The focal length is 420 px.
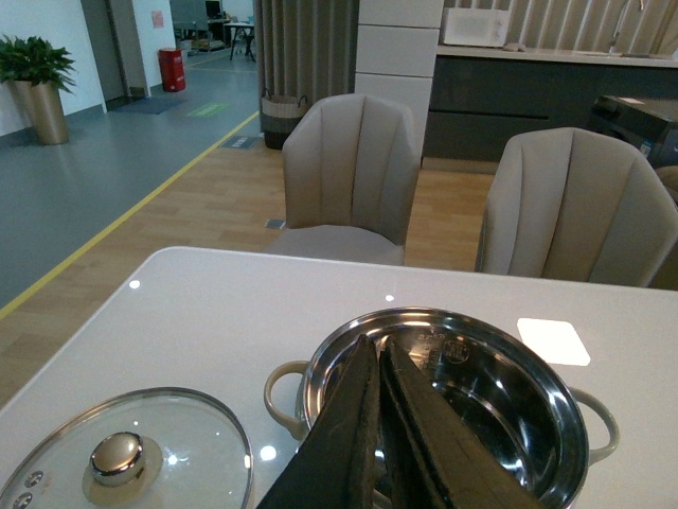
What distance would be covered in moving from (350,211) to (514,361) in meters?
1.198

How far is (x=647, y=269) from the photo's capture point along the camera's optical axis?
3.519 ft

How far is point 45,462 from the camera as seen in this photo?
43.0 cm

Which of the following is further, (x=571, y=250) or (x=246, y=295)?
(x=571, y=250)

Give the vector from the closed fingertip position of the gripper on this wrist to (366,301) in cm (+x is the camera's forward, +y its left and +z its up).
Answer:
(61.5, -3.8, -4.8)

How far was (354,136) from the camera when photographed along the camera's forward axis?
1432 mm

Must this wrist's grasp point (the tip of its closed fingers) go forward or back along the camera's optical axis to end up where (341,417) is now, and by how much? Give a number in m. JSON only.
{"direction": "back", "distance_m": 0.030}

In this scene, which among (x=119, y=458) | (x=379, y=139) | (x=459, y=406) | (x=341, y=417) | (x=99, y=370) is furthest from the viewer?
(x=379, y=139)

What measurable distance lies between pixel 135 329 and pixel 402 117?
3.302ft

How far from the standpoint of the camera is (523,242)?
1141 millimetres

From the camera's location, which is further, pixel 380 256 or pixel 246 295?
pixel 380 256

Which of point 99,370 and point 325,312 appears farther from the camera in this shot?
point 325,312

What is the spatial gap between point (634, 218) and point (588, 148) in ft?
0.698

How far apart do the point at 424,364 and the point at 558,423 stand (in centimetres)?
13.8

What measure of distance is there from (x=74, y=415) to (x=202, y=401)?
0.500 ft

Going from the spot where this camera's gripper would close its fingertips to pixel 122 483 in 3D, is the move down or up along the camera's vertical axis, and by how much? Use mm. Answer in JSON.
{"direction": "down", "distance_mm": 178}

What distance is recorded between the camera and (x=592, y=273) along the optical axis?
1191mm

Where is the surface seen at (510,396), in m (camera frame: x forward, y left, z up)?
(0.417, -0.170, -0.134)

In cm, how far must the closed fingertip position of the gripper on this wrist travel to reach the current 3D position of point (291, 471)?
4.5

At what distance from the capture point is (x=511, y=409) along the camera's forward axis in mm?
415

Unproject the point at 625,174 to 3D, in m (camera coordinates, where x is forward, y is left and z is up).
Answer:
(1.067, -0.732, 0.219)

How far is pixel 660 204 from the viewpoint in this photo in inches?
40.02

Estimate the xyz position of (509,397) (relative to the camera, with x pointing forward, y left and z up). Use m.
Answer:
(0.418, -0.170, -0.136)

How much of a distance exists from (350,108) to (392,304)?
0.893 metres

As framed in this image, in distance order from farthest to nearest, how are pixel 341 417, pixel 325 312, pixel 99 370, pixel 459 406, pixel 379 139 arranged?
pixel 379 139 > pixel 325 312 > pixel 99 370 > pixel 459 406 > pixel 341 417

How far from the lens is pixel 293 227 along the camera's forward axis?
61.90 inches

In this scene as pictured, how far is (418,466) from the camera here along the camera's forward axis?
70mm
